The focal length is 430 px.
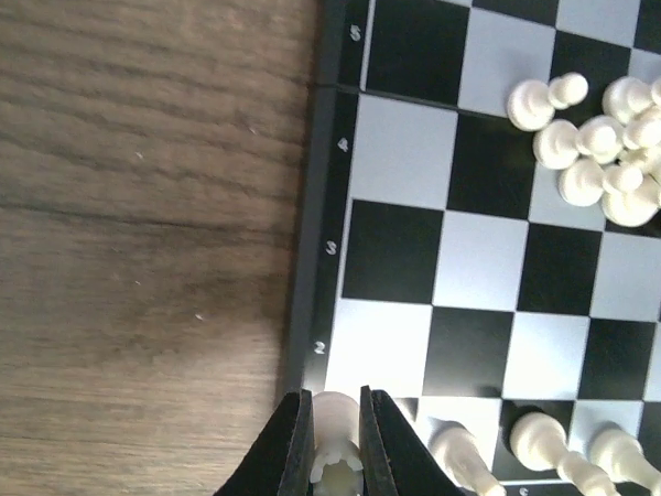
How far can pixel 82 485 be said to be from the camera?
14.0 cm

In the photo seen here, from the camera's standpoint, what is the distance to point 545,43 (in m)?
0.144

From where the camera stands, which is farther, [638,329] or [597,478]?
[638,329]

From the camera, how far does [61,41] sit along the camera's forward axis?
0.129 meters

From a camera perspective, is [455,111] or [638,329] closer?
[455,111]

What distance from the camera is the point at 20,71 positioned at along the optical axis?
0.127 m

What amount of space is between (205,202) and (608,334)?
0.503 feet

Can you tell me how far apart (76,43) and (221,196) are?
0.201 ft

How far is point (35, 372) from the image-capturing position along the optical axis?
0.440 ft

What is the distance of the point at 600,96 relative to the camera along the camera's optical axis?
0.491 ft

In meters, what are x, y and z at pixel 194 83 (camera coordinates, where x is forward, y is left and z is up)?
(0.138, 0.043, 0.052)

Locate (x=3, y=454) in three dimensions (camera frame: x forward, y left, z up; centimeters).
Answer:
(13.4, 10.3, -6.5)

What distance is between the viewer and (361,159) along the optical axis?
0.134m

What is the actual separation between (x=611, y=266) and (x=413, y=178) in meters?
0.084

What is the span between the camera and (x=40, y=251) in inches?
5.19

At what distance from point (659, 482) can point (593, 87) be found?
5.33 inches

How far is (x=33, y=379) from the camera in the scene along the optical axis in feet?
0.440

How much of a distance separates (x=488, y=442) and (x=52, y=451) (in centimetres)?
14.7

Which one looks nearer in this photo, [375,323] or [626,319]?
[375,323]

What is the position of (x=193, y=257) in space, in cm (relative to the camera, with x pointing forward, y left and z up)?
(14.2, 4.5, -0.3)

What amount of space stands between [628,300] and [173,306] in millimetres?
165
